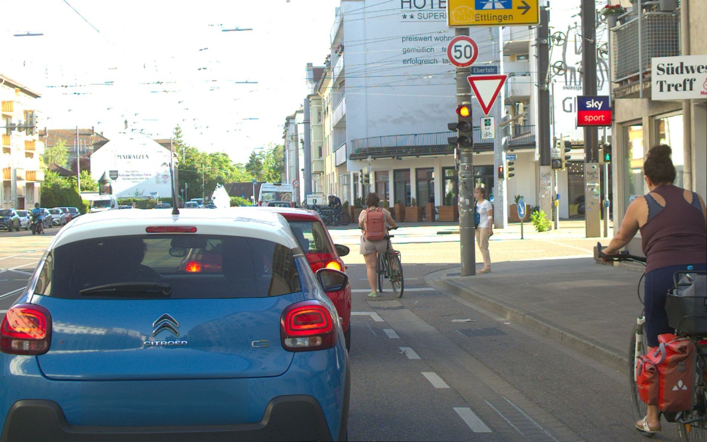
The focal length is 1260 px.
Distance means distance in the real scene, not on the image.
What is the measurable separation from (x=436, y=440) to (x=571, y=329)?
5.70 metres

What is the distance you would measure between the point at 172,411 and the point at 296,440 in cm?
56

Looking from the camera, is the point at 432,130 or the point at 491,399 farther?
the point at 432,130

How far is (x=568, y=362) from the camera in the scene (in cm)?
1165

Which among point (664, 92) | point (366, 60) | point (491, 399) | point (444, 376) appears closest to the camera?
point (491, 399)

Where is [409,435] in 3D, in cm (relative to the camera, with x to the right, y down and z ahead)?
(38, 143, 829)

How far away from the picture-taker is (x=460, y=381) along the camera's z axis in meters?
10.9

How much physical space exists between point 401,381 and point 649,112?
40.2 ft

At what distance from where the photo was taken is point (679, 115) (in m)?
20.2

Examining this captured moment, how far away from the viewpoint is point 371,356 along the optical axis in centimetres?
1246

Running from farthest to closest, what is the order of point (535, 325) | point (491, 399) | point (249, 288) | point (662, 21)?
point (662, 21) > point (535, 325) > point (491, 399) > point (249, 288)

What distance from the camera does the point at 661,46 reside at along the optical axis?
1908cm

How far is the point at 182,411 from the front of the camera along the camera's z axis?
551 centimetres

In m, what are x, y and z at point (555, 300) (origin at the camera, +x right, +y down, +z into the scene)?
(2.73, 1.12, 16.88)

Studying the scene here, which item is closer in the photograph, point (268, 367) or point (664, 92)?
point (268, 367)

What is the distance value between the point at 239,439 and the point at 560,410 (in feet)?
14.2

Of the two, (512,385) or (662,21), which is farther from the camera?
(662,21)

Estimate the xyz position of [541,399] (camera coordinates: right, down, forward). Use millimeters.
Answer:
(1480, 1408, 9788)

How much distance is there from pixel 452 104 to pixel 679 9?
55346mm

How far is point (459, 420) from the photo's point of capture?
8895mm

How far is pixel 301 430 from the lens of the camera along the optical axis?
5568 mm

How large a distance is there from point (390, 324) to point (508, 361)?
166 inches

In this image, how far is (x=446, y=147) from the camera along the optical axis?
66609mm
